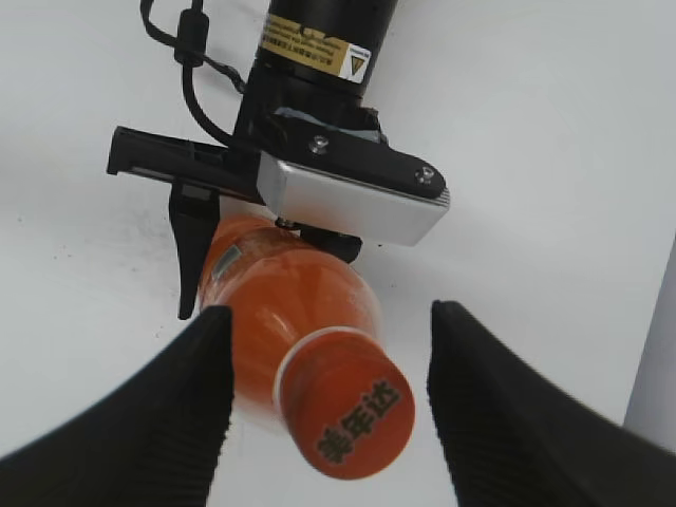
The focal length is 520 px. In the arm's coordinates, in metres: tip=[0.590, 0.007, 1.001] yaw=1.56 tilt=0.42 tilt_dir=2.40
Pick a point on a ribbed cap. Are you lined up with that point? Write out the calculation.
Ribbed cap: at (348, 406)
Spot straight below the gripper: (335, 343)
Offset right in the picture ~ -0.002 m
Offset up in the picture ~ -0.010 m
Picture right, in the arm's axes = (cos(yaw), sin(yaw)) = (cos(1.56), sin(1.56)) = (0.011, 1.000)
Picture up, in the arm's axes = (-sin(yaw), cos(yaw)) = (-1.000, 0.011)
Move = offset right * picture right + offset up * picture up = -0.002 * (0.011, 1.000) + (-0.010) * (-1.000, 0.011) = (0.010, -0.002) m
Goal = tip + move = (0.590, 0.007) + (0.010, -0.002) = (0.600, 0.005) m
Length of the move = sqrt(0.010**2 + (-0.002)**2) = 0.010 m
Lined up (within 0.02 m)? 0.010 < 0.02, so yes
